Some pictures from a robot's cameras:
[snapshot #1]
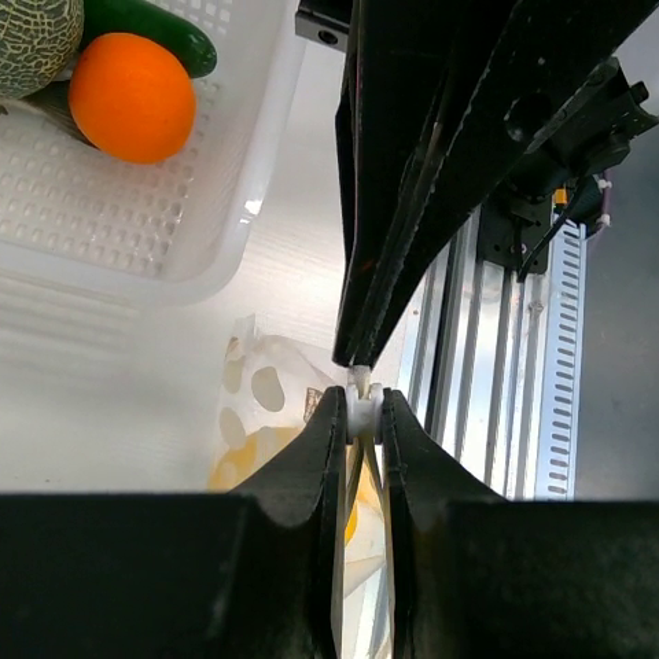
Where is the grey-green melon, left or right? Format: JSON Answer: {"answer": "left"}
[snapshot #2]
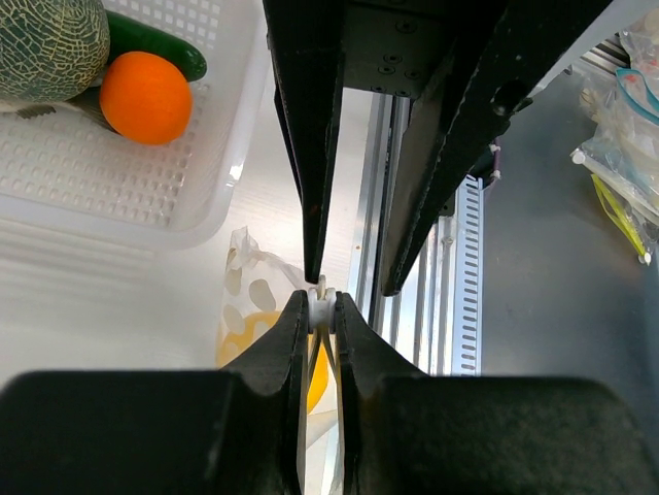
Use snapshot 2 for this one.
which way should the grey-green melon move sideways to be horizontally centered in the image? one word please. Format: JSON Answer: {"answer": "right"}
